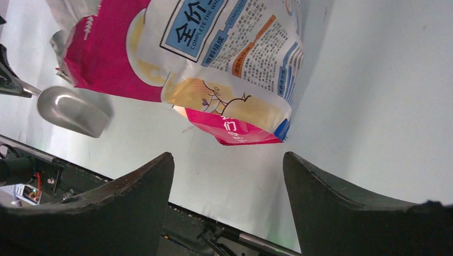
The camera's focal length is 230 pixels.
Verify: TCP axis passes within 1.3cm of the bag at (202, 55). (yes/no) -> no
